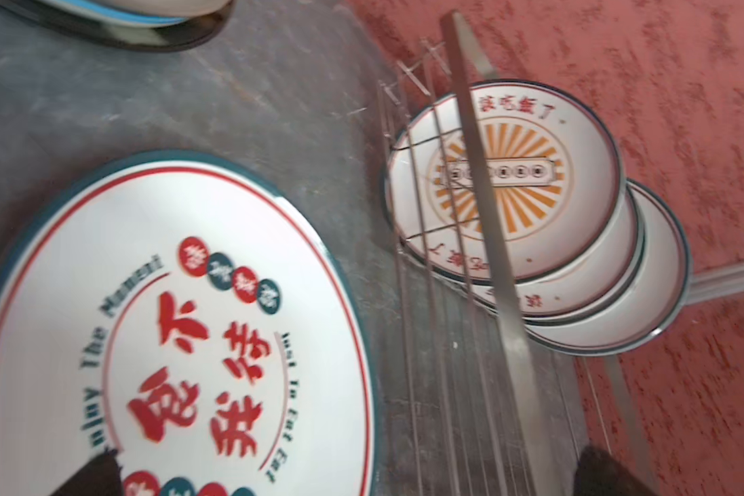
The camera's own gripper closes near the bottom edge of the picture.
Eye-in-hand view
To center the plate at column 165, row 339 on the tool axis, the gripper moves 76 mm to the left and 45 mm down.
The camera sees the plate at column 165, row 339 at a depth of 196 mm.
